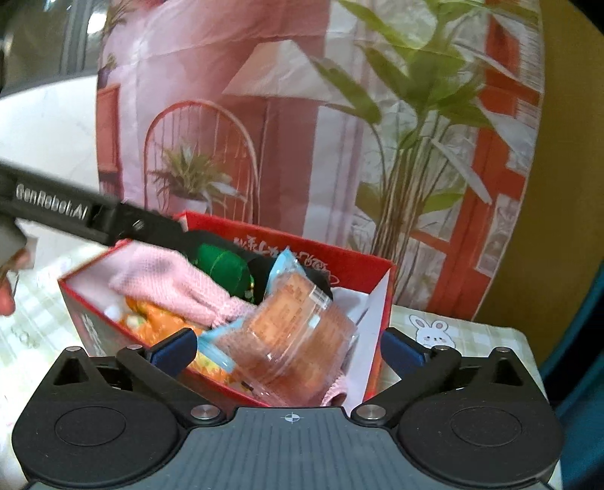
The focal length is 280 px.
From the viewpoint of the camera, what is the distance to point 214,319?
236 mm

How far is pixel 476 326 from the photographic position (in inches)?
16.43

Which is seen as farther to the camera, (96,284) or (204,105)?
(204,105)

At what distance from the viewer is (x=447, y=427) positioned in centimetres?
4.6

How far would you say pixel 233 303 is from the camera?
24.4 cm

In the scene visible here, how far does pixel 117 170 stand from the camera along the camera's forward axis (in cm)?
77.0

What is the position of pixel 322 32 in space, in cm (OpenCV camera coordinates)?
(5.8, -41.1, 37.3)

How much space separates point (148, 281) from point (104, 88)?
0.887m

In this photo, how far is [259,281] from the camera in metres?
0.291

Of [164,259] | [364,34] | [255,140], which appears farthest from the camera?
[255,140]

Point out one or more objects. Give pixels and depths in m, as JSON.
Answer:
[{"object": "red box", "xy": [362, 264], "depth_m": 0.325}, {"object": "green soft ball", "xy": [223, 267], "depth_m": 0.257}, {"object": "pink knitted cloth", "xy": [170, 290], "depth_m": 0.241}, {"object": "pale checked tablecloth", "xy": [471, 335], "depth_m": 0.395}]

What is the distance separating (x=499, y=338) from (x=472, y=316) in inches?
3.34

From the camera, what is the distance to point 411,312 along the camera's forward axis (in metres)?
0.454

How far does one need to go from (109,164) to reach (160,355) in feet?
3.158

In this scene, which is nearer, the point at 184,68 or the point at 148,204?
the point at 184,68

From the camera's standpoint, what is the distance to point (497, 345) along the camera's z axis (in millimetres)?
366

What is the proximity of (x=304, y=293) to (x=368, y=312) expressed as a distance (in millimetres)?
95

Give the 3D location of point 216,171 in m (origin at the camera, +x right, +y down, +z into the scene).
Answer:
(-0.169, -0.208, 0.603)
